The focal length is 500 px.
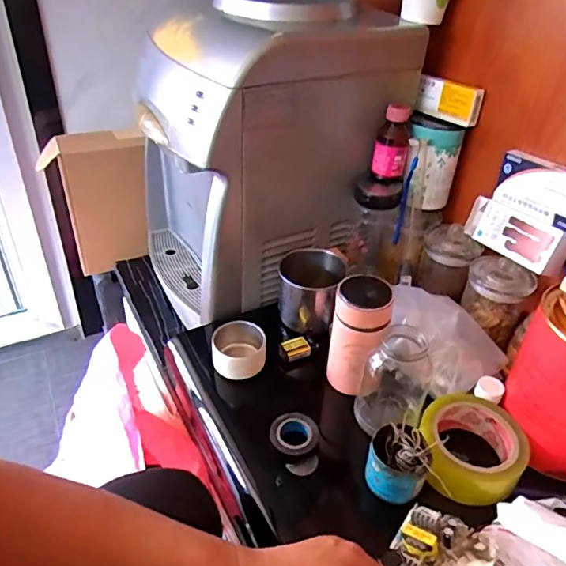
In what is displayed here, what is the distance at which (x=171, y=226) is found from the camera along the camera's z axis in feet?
2.96

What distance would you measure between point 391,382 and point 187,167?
1.209 ft

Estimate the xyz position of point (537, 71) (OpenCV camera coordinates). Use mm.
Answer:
(287, -239, 555)

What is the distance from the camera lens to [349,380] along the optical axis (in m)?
0.59

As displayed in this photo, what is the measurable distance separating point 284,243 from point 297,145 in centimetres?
14.3

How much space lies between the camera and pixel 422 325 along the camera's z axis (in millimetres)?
601

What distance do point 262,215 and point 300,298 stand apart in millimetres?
121

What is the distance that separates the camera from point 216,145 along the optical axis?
0.55 meters

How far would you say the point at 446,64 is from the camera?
655mm

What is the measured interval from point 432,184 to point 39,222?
87.9 cm

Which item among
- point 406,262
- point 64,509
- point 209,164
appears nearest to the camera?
point 64,509

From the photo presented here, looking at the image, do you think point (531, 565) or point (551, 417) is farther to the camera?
point (551, 417)

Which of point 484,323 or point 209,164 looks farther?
point 484,323

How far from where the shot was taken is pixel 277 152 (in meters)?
0.61

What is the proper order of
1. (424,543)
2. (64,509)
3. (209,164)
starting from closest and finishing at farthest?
(64,509) < (424,543) < (209,164)

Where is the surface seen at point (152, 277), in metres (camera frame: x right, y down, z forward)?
(-0.244, -0.010, 0.925)

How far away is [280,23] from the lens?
606 mm

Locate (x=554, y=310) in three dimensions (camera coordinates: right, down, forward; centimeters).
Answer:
(26.9, 2.7, 49.5)

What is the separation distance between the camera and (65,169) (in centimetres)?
91.6

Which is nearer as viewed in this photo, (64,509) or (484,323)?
(64,509)

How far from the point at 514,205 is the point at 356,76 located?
0.25 m

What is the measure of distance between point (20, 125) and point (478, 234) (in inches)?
31.40

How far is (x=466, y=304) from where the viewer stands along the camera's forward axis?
653mm
